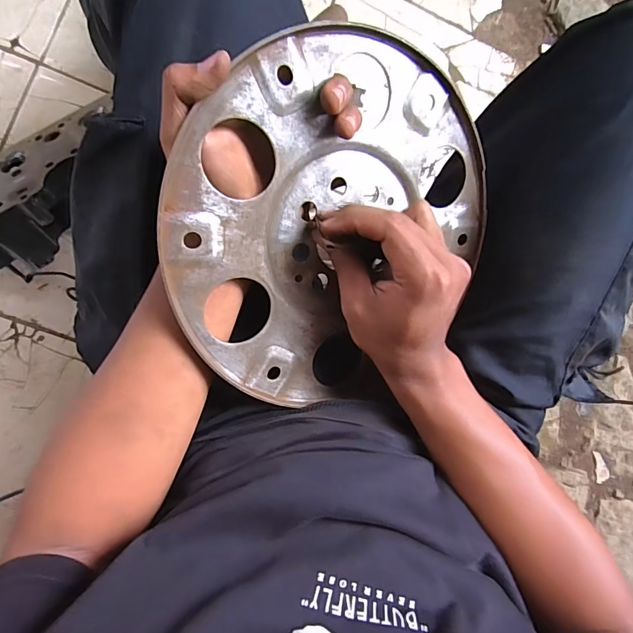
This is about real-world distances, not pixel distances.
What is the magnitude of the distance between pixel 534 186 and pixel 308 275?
0.196m

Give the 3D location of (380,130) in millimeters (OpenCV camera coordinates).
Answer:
(46, -134, 300)

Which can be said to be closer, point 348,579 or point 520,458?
point 348,579

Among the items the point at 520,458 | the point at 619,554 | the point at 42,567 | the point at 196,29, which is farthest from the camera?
the point at 619,554

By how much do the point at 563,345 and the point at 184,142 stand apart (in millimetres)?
324

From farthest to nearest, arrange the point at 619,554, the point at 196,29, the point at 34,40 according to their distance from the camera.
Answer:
the point at 619,554 > the point at 34,40 > the point at 196,29

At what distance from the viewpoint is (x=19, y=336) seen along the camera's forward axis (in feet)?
2.203

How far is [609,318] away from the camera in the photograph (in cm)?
34.5

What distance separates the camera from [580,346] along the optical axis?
354mm

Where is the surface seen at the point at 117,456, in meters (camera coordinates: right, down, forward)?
(-0.129, 0.091, 0.271)

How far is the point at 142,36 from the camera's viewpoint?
10.85 inches

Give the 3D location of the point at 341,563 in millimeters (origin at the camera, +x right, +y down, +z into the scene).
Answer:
(15, 152, 255)

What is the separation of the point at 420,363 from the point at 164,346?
176 mm

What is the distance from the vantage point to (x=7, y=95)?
67.0cm

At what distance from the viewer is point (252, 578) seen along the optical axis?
0.242 meters

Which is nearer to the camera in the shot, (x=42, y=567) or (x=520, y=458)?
(x=42, y=567)

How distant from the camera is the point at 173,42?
0.275 meters

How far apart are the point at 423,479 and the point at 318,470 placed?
85mm

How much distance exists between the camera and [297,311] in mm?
315

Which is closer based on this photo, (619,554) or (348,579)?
(348,579)

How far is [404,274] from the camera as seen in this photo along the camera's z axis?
26.3 centimetres

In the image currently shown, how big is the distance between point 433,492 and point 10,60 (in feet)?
2.872

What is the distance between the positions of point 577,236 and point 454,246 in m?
0.091
